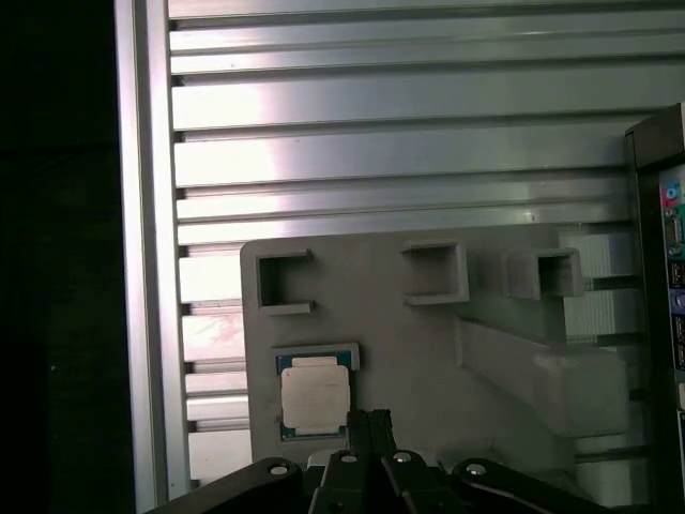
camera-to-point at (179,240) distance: 29cm
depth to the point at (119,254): 110cm
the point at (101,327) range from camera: 110cm
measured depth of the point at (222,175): 29cm
